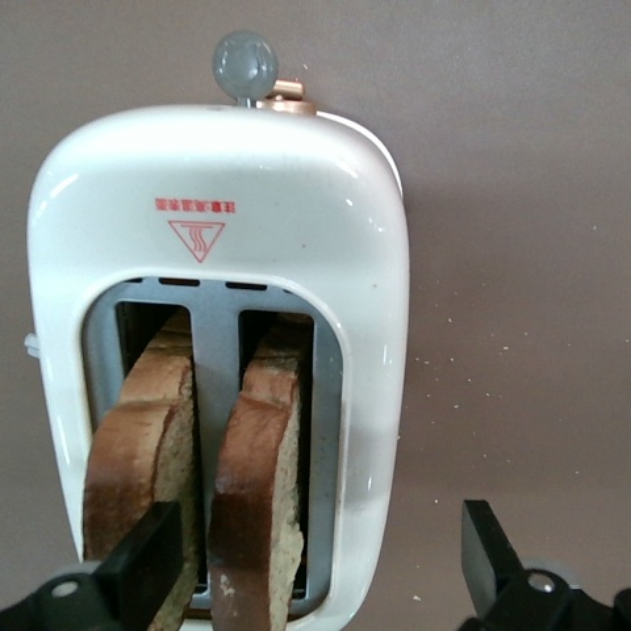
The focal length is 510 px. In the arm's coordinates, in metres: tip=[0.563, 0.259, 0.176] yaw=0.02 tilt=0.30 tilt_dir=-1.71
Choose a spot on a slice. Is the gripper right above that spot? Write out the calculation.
Slice: at (142, 460)
Spot straight below the gripper: (329, 469)
Gap right in the image ~ -0.050 m
Gap up in the image ~ 0.027 m
Image right, in the arm's axes = (cos(yaw), sin(yaw)) = (cos(0.02), sin(0.02)) = (1.000, 0.020)
Image up, in the arm's axes = (-sin(yaw), cos(yaw)) = (-0.020, 1.000)
Move = gap right * image right + gap up * image up = -0.050 * (1.000, 0.020) + 0.027 * (-0.020, 1.000) = (-0.051, 0.026) m
Goal = tip + move = (0.563, 0.259) + (-0.051, 0.026) = (0.512, 0.285) m
Distance to move = sqrt((-0.051)**2 + 0.026**2) = 0.057 m
Lined up (within 0.02 m)? 0.057 >= 0.02, so no
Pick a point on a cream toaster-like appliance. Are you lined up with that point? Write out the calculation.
Cream toaster-like appliance: at (238, 213)
Spot straight below the gripper: (329, 469)
Gap right in the image ~ -0.023 m
Gap up in the image ~ 0.092 m
Image right, in the arm's axes = (cos(yaw), sin(yaw)) = (cos(0.02), sin(0.02)) = (1.000, 0.020)
Image up, in the arm's axes = (-sin(yaw), cos(yaw)) = (-0.020, 1.000)
Move = gap right * image right + gap up * image up = -0.023 * (1.000, 0.020) + 0.092 * (-0.020, 1.000) = (-0.025, 0.092) m
Goal = tip + move = (0.563, 0.259) + (-0.025, 0.092) = (0.538, 0.351) m
Distance to move = sqrt((-0.025)**2 + 0.092**2) = 0.095 m
Lined up (within 0.02 m)? 0.095 >= 0.02, so no
